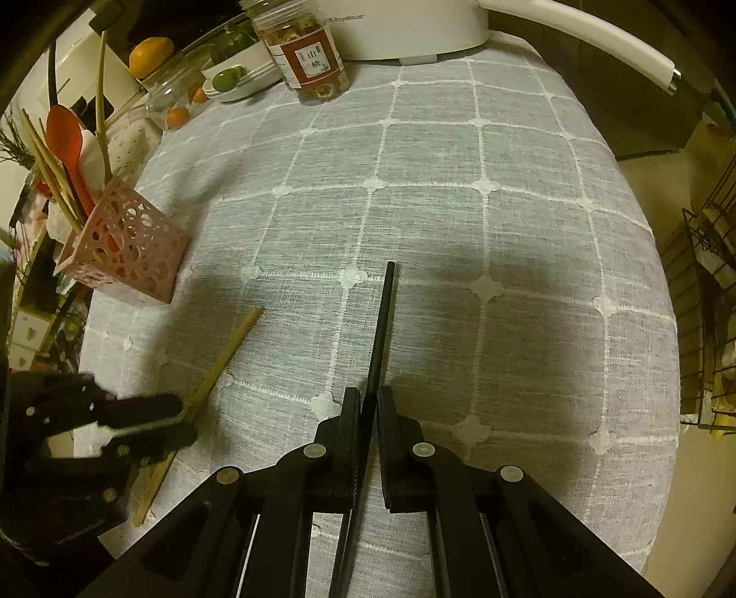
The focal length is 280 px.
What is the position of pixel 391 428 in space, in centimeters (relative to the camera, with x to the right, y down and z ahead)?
(0.7, 3.6, 9.2)

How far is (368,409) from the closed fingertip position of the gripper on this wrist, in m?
0.004

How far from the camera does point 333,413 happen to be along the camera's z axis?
0.443 ft

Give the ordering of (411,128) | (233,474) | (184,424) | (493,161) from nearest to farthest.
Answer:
(233,474)
(184,424)
(493,161)
(411,128)

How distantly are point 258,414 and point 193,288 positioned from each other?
11.3cm

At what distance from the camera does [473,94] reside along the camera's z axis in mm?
173

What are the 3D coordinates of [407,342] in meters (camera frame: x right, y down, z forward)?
(0.018, 0.009, 0.136)

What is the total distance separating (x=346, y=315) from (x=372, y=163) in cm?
11.1

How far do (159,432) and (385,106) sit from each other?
11.20 inches

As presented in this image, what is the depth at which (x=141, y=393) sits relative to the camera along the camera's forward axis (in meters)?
0.174

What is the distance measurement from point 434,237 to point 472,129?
0.106 metres

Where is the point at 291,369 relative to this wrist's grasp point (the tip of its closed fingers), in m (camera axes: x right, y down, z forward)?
(-0.044, -0.012, 0.018)

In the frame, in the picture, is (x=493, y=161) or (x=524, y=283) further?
(x=493, y=161)

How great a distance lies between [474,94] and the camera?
0.567 feet

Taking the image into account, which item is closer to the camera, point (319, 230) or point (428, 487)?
point (428, 487)

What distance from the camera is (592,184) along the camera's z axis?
0.423 feet

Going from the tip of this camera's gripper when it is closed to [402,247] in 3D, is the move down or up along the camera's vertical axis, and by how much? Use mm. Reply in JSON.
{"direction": "up", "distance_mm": 79}

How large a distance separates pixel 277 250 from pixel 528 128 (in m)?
0.207

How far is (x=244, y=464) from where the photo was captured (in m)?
0.138

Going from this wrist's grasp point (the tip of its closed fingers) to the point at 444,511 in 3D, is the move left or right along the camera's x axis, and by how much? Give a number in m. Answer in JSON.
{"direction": "right", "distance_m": 0.017}

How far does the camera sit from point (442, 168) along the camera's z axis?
0.525 ft

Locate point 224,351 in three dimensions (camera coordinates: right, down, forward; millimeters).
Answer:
(-92, 17, 161)

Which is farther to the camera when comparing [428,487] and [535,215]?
[535,215]

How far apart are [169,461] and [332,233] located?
19.9 centimetres

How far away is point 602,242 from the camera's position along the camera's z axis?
12.1 cm

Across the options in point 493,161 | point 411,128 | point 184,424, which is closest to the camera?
point 184,424

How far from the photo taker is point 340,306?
0.494 feet
